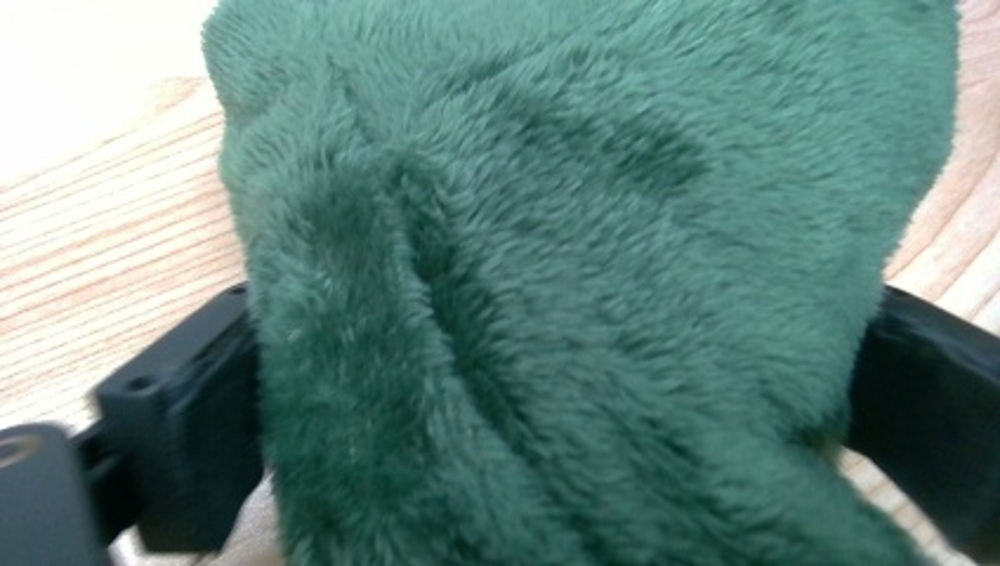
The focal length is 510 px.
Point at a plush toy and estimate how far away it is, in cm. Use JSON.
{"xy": [590, 272], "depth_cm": 5.2}
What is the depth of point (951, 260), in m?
0.136
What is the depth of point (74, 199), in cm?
11.5
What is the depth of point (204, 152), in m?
0.124
